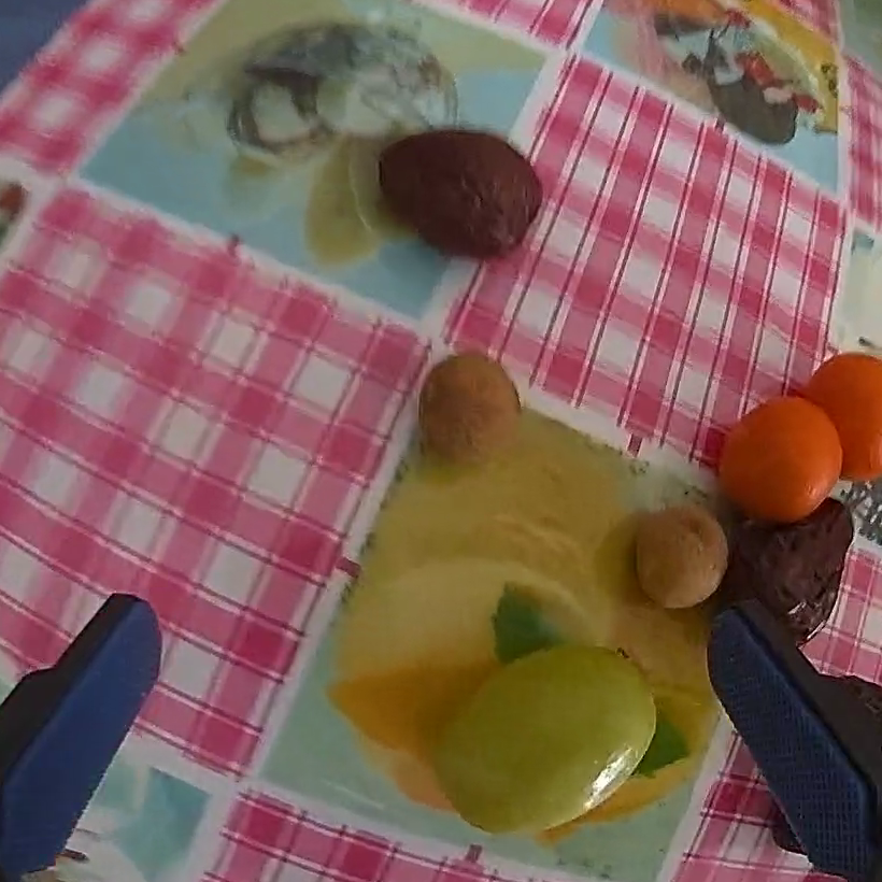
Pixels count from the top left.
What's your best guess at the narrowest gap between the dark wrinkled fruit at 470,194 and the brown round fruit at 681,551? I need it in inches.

3.0 inches

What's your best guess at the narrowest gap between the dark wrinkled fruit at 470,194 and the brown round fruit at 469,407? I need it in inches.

1.2 inches

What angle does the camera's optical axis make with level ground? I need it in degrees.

75 degrees

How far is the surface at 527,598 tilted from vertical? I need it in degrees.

90 degrees

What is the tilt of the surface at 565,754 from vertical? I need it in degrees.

81 degrees

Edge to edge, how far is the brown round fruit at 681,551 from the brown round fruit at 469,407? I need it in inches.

1.6 inches

